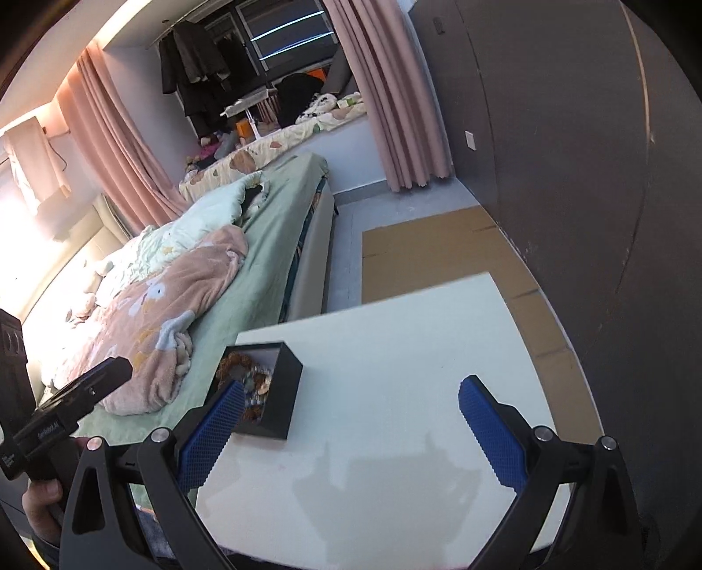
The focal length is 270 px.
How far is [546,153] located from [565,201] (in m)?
0.144

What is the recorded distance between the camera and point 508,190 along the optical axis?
2.934 feet

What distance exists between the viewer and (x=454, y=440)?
0.224 m

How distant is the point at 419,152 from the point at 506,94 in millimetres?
857

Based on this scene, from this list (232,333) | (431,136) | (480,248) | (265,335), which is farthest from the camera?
(431,136)

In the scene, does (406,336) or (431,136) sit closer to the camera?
(406,336)

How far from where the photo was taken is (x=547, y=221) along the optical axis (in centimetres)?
66.0

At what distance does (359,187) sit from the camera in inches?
68.94

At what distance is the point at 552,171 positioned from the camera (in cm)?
54.0

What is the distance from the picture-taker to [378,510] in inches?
7.66

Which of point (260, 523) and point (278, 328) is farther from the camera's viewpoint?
point (278, 328)

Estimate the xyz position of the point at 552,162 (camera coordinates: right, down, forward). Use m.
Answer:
(0.542, -0.343, 0.527)

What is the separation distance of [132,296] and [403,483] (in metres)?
1.038

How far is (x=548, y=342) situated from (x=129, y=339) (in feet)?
3.731

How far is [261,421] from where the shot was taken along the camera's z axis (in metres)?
0.253

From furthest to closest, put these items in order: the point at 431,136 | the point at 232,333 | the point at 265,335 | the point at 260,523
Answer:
the point at 431,136, the point at 232,333, the point at 265,335, the point at 260,523

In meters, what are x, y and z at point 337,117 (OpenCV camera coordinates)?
(-0.084, -1.034, 1.441)

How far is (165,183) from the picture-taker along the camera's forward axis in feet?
5.335

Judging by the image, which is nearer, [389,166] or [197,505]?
[197,505]

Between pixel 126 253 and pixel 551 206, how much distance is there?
1958 millimetres

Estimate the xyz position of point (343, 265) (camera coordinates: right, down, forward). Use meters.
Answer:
(-0.035, -0.093, 1.299)

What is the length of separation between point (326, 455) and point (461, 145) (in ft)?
5.057

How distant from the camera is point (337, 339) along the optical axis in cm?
38.1
